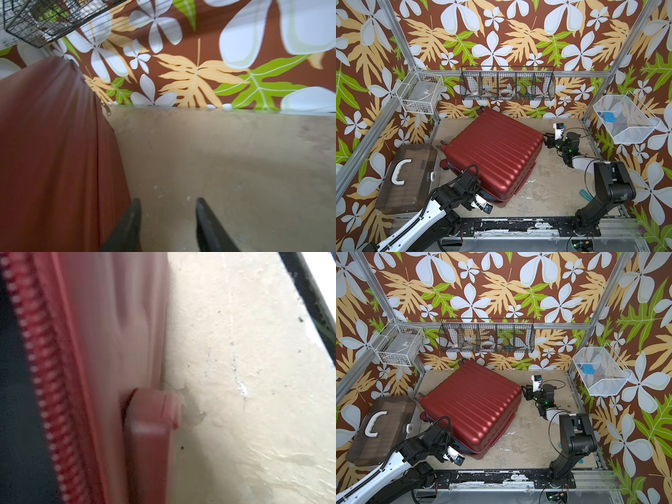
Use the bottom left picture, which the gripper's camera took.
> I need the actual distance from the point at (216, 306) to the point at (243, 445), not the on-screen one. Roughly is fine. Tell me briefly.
Best guess: 3 inches.
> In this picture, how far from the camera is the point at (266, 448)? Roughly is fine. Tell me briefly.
Roughly 6 inches.
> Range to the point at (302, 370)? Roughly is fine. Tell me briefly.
Looks like 6 inches.
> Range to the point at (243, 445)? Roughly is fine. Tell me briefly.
7 inches.
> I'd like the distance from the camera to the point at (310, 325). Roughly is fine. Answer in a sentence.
I'd say 6 inches.
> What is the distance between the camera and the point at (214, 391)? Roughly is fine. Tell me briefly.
Around 7 inches.
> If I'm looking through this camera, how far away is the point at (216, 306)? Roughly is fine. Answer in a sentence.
I'd say 6 inches.
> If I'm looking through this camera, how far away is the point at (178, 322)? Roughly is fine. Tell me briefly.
Estimated at 6 inches.
